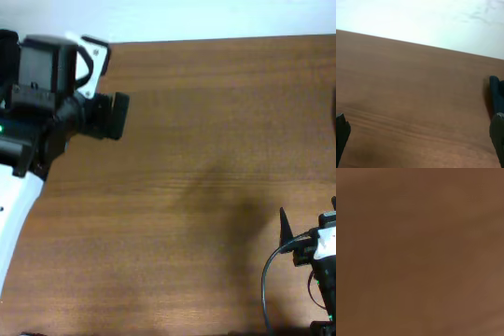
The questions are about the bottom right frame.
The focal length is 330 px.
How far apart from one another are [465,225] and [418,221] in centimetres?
6.1

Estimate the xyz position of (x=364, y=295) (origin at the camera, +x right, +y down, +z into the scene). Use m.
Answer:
(-0.069, 0.053, 0.405)

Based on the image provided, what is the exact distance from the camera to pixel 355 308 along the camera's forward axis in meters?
0.40

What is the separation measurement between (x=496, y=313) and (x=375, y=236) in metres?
0.18

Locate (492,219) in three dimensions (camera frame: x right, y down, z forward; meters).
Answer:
(0.093, -0.042, 0.430)

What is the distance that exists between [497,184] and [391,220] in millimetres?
150

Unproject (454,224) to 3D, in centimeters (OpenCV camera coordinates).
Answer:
(4.4, -3.6, 42.7)

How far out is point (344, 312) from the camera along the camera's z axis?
1.310 feet

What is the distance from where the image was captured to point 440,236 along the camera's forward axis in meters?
0.42

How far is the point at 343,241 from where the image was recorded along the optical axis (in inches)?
16.55

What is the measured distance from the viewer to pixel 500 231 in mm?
426

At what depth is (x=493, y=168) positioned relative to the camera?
0.45 meters

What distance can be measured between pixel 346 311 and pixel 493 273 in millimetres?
186

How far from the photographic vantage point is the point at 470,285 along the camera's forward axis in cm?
40.9

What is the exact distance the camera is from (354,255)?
416mm

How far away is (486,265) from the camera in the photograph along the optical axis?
16.37 inches
